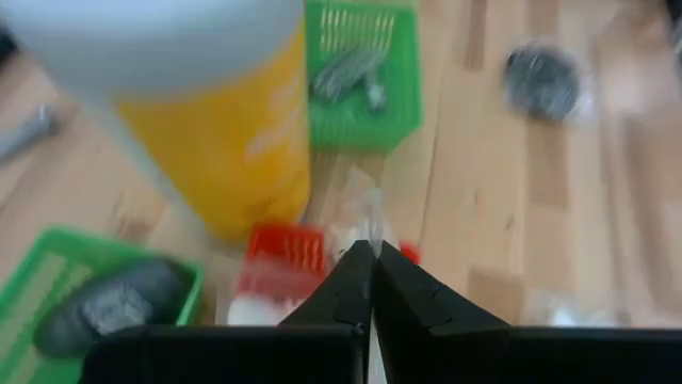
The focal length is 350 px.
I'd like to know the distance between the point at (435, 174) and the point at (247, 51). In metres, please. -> Looks like 0.240 m.
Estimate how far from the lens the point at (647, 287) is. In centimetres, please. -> I'd estimate 28.7 cm.
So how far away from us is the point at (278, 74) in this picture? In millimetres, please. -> It's 139 mm away.
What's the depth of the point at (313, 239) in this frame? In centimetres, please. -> Depth: 23.9 cm.
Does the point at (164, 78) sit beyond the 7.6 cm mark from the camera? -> Yes
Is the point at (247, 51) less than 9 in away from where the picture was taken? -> Yes
